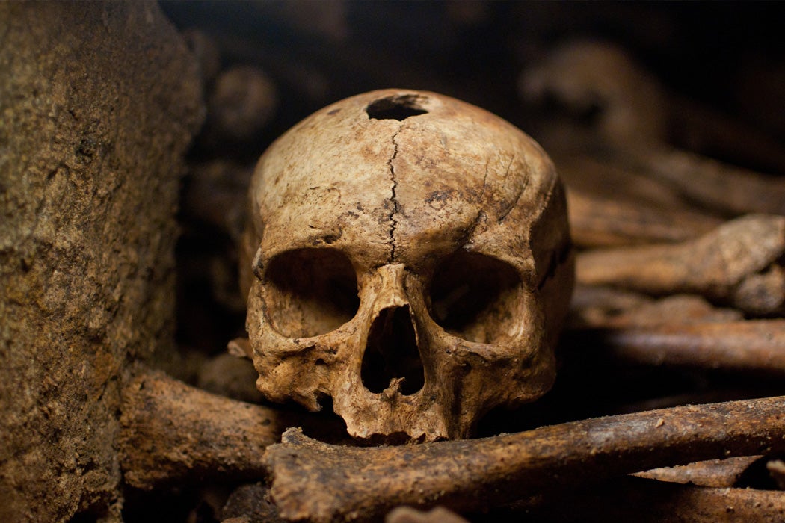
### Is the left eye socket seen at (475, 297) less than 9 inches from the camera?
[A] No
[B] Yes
[A] No

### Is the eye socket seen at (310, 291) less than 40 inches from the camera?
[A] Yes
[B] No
[A] Yes

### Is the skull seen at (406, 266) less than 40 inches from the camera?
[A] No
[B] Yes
[B] Yes

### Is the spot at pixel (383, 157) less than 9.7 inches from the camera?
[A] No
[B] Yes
[A] No

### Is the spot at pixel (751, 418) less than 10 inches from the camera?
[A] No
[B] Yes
[A] No

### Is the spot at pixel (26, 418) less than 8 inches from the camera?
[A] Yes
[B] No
[B] No

